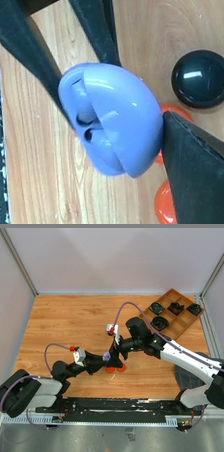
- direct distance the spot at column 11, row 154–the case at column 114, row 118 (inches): 9.5
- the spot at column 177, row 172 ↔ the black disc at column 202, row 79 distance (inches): 7.5
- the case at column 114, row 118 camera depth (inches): 5.6
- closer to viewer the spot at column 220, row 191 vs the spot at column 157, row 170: spot at column 220, row 191
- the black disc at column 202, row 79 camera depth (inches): 12.2
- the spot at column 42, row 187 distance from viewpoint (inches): 13.8
